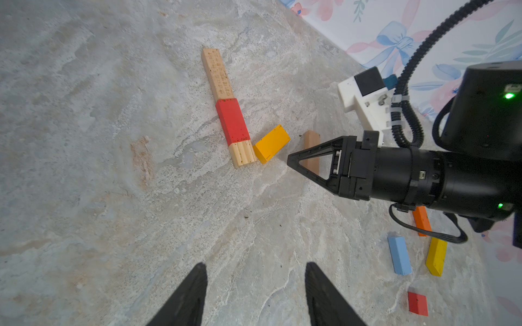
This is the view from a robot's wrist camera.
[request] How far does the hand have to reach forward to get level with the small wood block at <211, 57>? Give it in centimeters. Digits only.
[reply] 23
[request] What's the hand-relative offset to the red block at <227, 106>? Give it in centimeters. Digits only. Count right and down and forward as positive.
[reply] (-4, -4, 19)
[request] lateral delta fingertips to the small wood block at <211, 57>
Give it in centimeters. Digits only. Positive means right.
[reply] -7
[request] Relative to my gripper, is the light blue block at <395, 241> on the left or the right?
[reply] right
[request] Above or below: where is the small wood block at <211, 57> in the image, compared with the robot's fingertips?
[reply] Above
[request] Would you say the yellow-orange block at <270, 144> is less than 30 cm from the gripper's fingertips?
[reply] Yes
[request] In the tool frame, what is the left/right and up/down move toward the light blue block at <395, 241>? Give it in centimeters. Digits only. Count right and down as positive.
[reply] (26, 19)
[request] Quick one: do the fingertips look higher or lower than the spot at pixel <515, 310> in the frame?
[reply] Higher
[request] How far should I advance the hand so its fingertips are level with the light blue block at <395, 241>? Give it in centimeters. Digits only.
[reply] 18
